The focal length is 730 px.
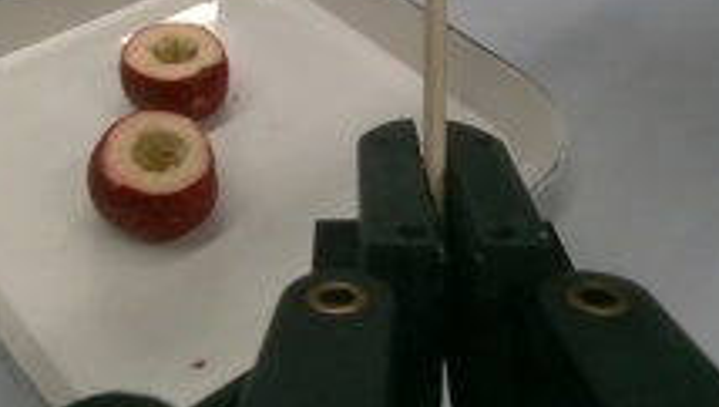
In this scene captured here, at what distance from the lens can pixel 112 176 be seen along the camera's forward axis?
16.3cm

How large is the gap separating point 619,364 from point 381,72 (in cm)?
17.6

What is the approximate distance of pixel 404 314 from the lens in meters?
0.079

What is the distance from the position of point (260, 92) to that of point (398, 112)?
42 millimetres

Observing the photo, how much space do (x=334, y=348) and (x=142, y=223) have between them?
11.2 centimetres

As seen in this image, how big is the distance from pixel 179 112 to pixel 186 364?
69 mm

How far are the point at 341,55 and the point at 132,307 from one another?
10.6 centimetres

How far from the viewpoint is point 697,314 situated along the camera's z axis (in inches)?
7.34

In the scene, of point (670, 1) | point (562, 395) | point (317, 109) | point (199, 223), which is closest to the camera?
point (562, 395)

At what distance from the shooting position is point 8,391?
152mm

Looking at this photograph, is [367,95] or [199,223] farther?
[367,95]

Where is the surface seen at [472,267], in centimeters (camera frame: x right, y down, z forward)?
(1.2, 0.7, 7.8)

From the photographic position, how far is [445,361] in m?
0.087

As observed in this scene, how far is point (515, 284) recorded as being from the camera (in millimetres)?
76

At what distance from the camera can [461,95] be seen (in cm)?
22.3

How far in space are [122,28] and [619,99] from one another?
163mm

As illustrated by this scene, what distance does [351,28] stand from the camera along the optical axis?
0.791 feet

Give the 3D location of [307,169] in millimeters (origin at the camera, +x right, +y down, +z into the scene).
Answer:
(-14, -9, 198)

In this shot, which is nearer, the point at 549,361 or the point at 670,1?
the point at 549,361

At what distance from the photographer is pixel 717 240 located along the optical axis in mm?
203

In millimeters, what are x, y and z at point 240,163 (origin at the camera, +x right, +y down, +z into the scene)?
(-32, -11, 196)

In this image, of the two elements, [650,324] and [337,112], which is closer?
[650,324]

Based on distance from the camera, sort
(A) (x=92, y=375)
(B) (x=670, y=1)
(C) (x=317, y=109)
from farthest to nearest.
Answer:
(B) (x=670, y=1) → (C) (x=317, y=109) → (A) (x=92, y=375)
